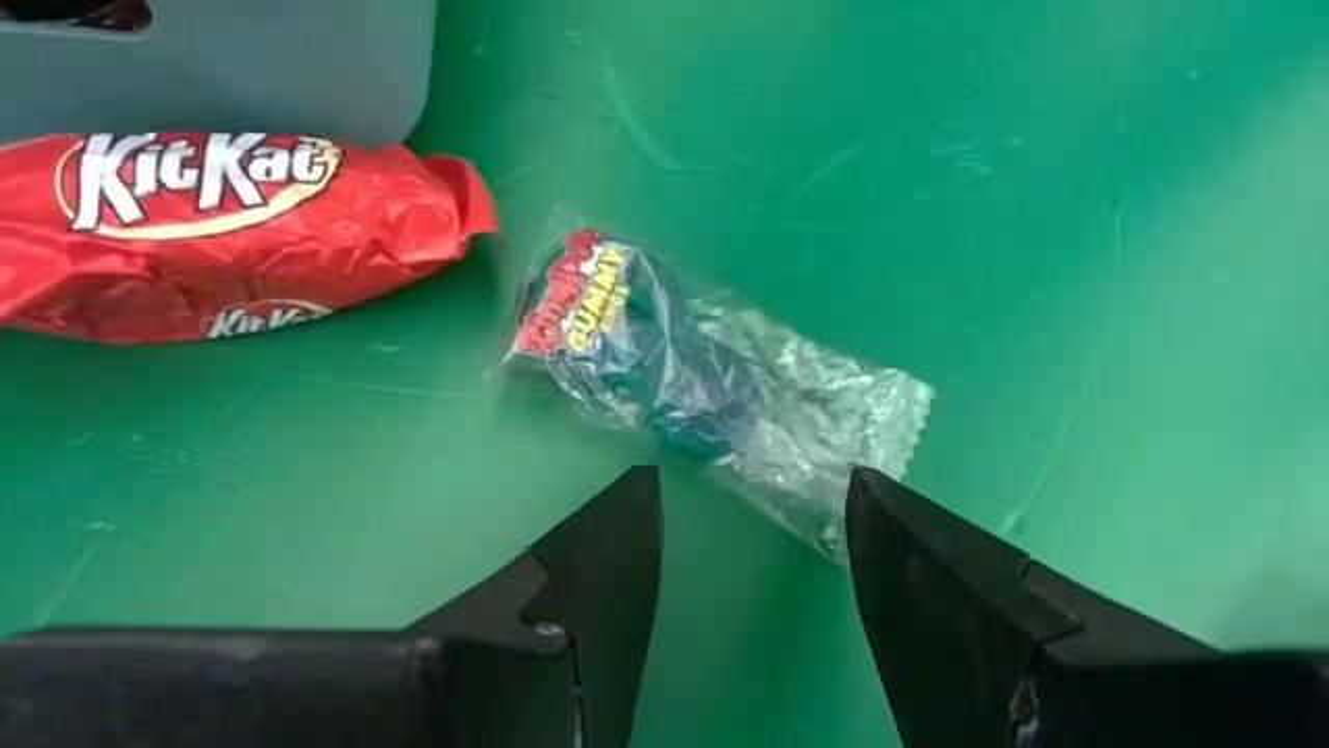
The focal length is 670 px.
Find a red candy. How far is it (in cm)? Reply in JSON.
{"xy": [187, 237], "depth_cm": 9.0}
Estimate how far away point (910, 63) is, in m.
0.17
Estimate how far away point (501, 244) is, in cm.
12.7
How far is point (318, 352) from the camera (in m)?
0.11
